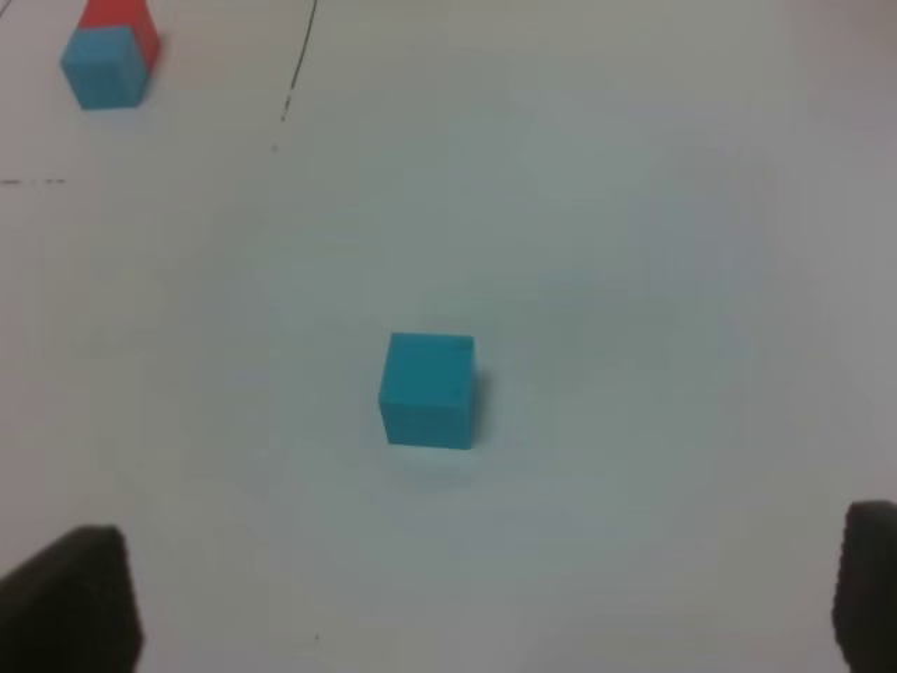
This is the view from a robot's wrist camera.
gripper opening for the cyan cube @ (428, 389)	4cm.
more distant: the cyan cube @ (428, 389) or the template @ (105, 55)	The template.
